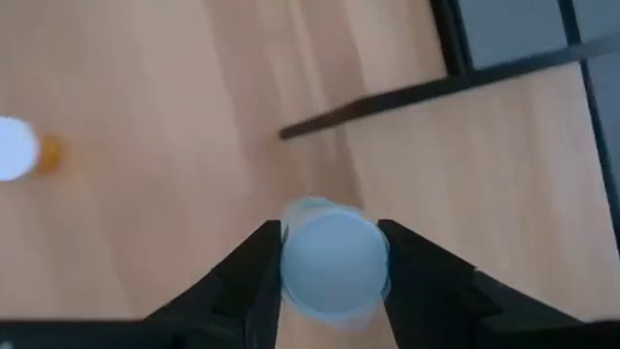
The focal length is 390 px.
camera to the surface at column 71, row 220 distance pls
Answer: 327mm
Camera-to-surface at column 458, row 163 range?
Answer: 271mm
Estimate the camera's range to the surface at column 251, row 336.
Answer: 68mm
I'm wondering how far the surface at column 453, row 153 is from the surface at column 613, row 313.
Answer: 191mm
